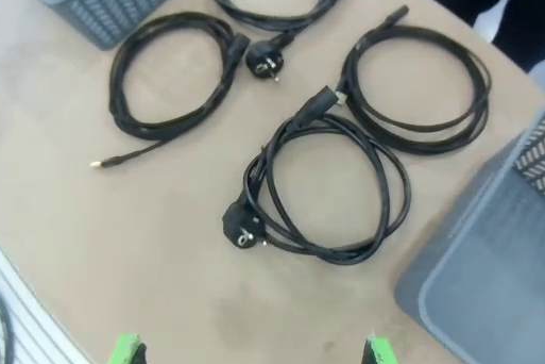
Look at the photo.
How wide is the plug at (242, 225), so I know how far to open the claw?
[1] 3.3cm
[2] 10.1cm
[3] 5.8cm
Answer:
1
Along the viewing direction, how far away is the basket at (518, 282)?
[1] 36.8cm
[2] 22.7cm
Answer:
1
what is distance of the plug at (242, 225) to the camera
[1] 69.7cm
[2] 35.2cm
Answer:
2
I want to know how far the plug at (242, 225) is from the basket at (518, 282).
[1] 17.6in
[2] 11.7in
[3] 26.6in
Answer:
2
